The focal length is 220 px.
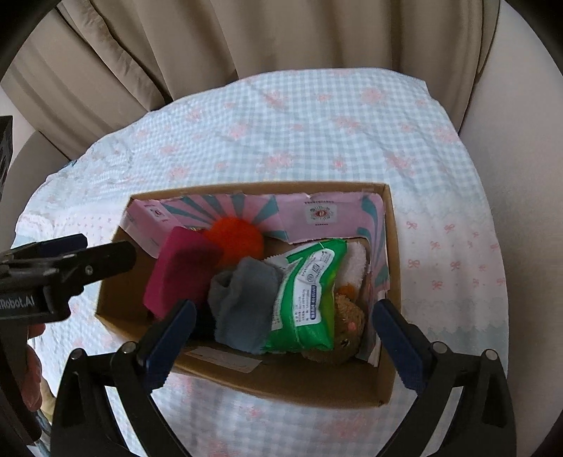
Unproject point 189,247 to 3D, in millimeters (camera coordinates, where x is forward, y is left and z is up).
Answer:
(188, 86, -9)

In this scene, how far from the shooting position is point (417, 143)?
0.269m

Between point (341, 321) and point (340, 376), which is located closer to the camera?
point (340, 376)

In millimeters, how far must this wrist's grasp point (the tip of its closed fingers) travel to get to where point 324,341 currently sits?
45

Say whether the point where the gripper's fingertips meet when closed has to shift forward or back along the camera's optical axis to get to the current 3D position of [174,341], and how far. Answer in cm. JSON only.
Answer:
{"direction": "back", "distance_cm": 5.0}

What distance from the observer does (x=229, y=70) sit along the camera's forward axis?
0.537 metres

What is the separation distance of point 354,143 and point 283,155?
11.2 cm

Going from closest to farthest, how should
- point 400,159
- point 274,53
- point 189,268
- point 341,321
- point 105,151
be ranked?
1. point 341,321
2. point 189,268
3. point 400,159
4. point 274,53
5. point 105,151

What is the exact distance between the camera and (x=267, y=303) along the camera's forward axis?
0.579 feet

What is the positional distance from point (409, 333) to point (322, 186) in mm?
130

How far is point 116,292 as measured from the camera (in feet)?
0.680

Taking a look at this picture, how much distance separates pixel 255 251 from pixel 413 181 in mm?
228

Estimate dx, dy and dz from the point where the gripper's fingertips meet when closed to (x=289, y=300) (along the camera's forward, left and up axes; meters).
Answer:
(0.027, -0.005, -0.010)

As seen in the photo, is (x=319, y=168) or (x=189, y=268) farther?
(x=319, y=168)

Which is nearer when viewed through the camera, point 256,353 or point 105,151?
point 256,353

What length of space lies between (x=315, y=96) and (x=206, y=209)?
30.4 cm

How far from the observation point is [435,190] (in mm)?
234

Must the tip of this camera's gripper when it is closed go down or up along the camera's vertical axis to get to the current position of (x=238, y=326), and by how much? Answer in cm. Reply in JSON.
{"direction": "down", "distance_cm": 4.0}

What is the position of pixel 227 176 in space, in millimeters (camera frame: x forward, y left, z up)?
(327, 85, 97)

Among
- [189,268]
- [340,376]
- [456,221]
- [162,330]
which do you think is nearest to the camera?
[162,330]

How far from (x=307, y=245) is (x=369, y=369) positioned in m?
0.138

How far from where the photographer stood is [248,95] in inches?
14.90

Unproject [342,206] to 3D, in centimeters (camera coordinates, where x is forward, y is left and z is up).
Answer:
(18.4, -5.4, 2.7)

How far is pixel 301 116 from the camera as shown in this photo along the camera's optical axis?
13.44 inches

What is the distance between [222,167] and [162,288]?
235mm

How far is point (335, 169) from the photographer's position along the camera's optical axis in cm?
28.9

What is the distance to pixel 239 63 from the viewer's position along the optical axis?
0.484m
